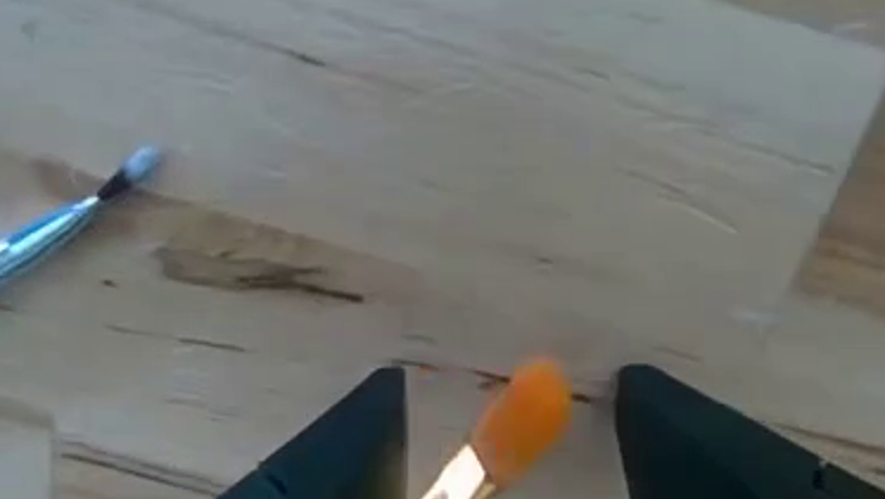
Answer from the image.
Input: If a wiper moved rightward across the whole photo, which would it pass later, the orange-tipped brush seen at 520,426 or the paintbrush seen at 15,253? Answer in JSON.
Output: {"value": "the orange-tipped brush"}
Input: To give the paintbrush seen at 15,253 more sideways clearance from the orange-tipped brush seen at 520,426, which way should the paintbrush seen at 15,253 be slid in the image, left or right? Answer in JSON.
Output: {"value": "left"}
